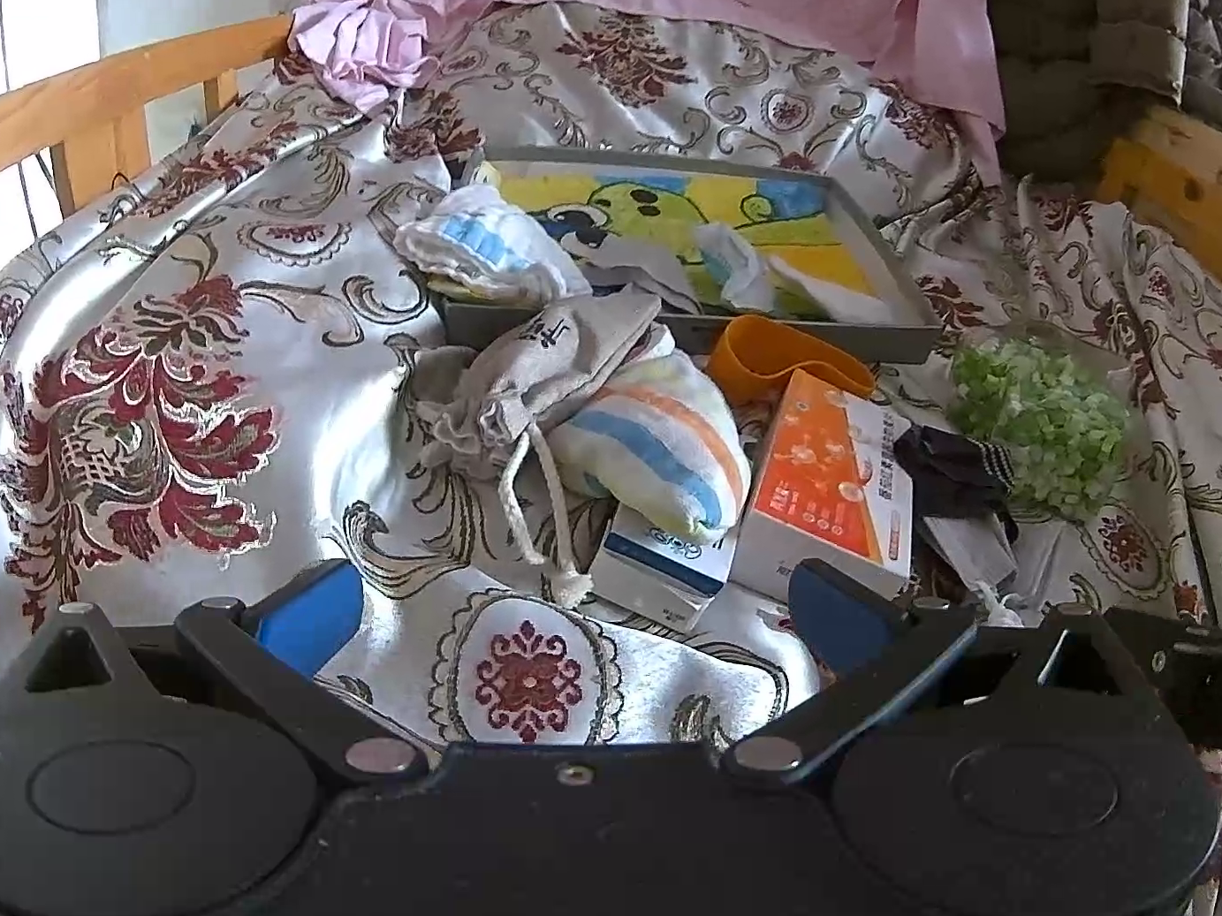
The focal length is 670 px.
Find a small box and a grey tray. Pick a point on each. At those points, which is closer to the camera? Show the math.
Small box: at (648, 571), depth ≈ 25.3 cm
Grey tray: at (472, 325), depth ≈ 40.1 cm
Compare the depths: 25.3 < 40.1
Closer: small box
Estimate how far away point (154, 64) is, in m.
0.456
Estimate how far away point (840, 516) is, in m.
0.266
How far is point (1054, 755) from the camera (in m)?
0.049
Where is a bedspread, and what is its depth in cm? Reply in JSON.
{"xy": [172, 408], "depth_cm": 24.0}
